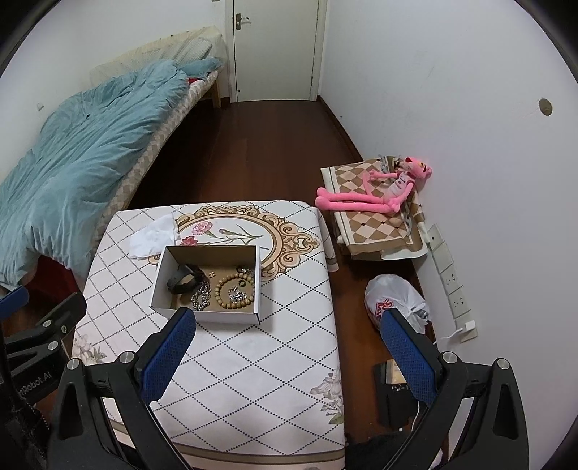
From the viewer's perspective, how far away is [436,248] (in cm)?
69.0

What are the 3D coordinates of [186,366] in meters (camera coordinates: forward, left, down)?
(0.310, 0.169, 0.203)

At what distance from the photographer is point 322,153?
1.422 m

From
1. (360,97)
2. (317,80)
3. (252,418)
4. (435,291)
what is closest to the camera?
(252,418)

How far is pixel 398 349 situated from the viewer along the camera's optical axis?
84 millimetres

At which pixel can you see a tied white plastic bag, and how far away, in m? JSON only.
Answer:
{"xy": [395, 300], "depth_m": 0.681}

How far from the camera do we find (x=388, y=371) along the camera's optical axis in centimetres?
63.4

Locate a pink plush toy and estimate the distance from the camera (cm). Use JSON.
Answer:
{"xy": [366, 198], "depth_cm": 84.0}

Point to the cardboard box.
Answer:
(253, 275)

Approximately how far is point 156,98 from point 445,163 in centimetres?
124.2

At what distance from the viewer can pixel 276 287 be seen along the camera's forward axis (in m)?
0.404

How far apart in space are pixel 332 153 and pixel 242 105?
1217mm

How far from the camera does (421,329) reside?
26.30 inches

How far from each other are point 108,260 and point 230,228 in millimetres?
319

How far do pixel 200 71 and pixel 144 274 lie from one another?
1.663 m

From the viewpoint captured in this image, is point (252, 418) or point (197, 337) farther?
point (197, 337)

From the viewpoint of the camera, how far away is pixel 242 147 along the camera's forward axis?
1434 mm

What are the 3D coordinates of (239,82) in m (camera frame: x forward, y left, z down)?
(1.784, 0.482, -1.659)

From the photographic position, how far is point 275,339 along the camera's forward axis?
13.73 inches

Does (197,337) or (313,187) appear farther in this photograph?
(313,187)
